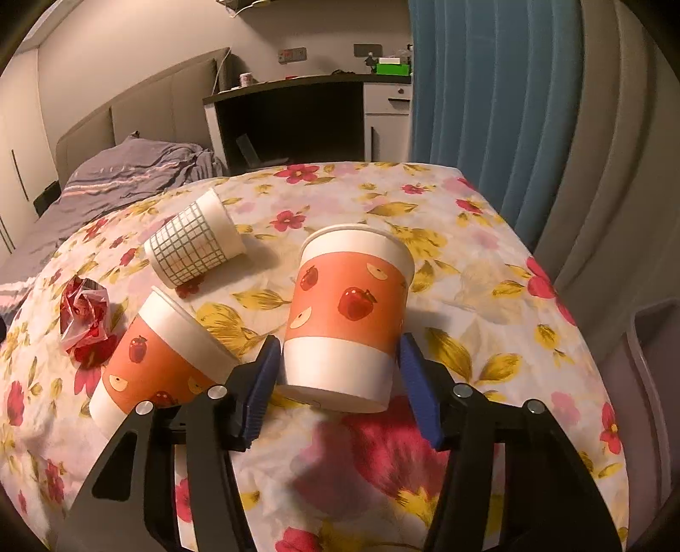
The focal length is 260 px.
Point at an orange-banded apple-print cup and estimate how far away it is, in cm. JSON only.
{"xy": [347, 314], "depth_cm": 10.6}
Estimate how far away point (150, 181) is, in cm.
87.2
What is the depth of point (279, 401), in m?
0.137
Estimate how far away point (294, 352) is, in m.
0.103
